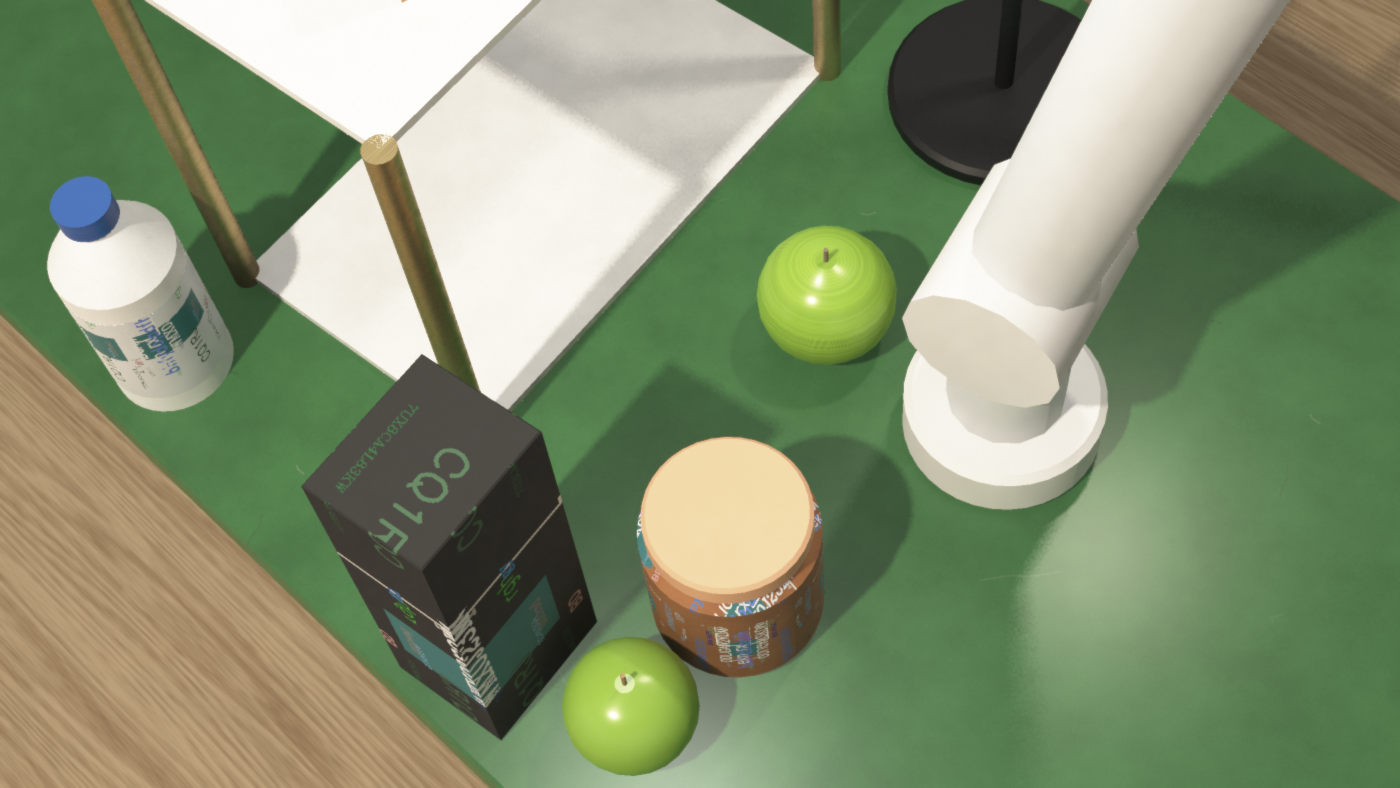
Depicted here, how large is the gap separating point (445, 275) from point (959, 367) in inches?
12.68

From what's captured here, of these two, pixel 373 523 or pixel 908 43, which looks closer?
pixel 373 523

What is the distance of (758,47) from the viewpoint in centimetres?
116.0

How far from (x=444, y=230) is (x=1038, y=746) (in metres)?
0.435

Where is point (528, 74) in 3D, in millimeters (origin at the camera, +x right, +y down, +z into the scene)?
(-101, -188, 1162)

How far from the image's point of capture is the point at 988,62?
3.716 feet

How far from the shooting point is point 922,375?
1.012 metres

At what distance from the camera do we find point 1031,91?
1.121 meters

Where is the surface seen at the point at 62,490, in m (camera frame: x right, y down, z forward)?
(-0.622, 0.094, 1.925)

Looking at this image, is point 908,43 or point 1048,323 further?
point 908,43

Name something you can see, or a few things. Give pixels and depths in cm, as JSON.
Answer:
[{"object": "jar", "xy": [732, 556], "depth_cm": 89.5}]

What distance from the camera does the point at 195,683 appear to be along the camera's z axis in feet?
5.961

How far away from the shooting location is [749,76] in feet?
3.774

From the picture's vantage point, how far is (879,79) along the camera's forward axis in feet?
3.771

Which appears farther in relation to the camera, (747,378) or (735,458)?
(747,378)

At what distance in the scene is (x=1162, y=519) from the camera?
1.002 meters

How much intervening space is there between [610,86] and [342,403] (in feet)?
0.814

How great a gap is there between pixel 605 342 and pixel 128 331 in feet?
0.820
